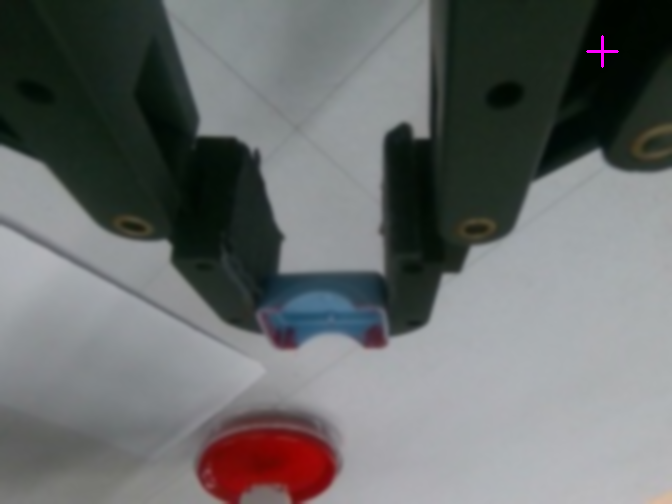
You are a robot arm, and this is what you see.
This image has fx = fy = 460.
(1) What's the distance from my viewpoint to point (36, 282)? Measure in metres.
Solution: 0.183 meters.
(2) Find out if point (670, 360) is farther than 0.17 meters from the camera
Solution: Yes.
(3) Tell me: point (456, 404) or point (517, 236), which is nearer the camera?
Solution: Point (517, 236).
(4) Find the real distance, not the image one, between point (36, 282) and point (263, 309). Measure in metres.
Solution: 0.127 meters.
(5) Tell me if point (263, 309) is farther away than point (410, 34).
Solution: No.
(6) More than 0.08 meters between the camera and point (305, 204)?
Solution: Yes.
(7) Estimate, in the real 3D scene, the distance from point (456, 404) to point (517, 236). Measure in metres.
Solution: 0.110 meters.
